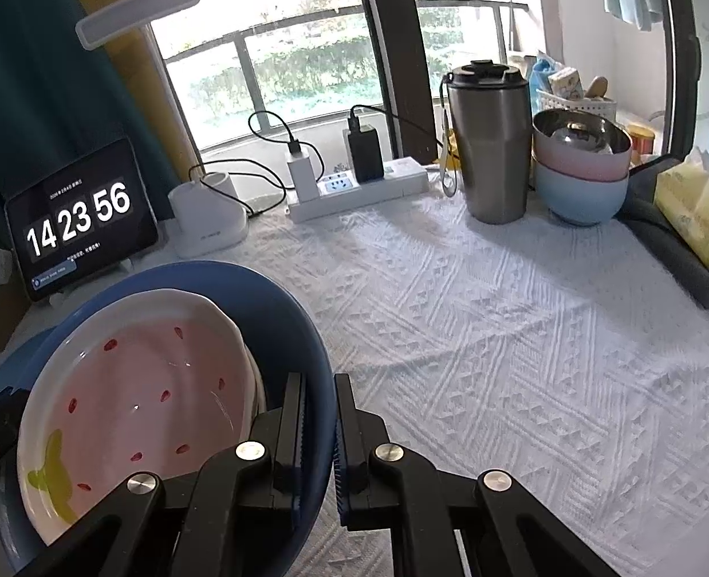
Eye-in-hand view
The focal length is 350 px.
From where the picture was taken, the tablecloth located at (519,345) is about 24.0 centimeters away.
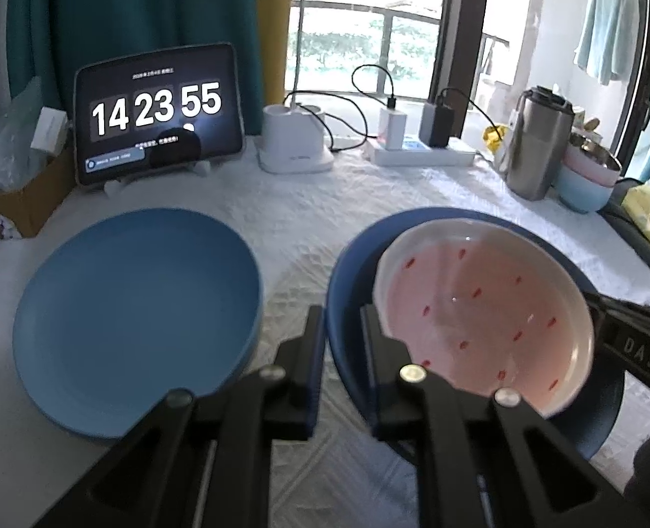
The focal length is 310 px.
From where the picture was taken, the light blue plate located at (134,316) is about 19.6 centimeters away.
